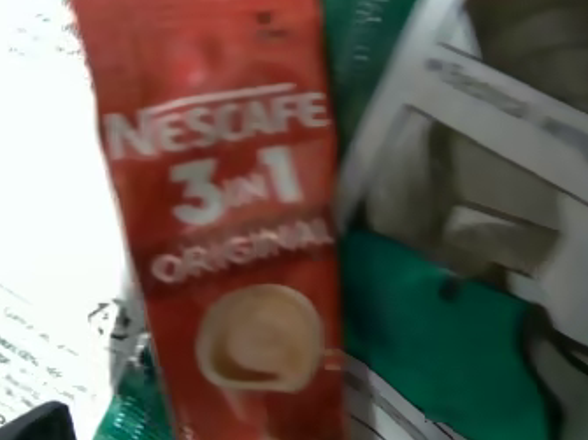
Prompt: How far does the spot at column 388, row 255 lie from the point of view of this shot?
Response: ~3.5in

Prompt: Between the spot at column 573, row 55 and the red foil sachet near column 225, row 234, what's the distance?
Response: ~2.2in

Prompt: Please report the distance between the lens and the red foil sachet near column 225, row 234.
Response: ~3.3in

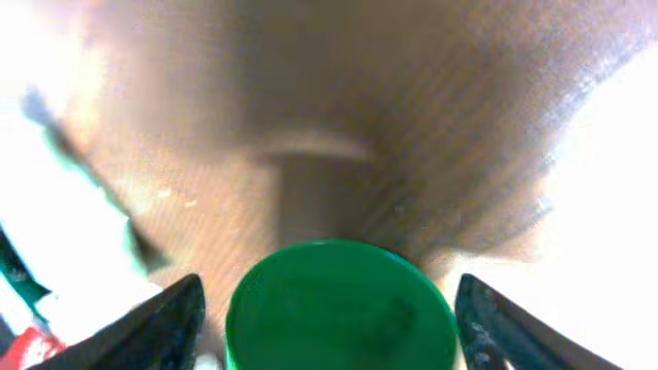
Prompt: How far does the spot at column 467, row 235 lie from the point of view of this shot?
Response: ~4.2in

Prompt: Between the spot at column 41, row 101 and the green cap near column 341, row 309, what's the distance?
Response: ~8.2in

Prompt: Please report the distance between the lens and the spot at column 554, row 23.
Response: ~3.0in

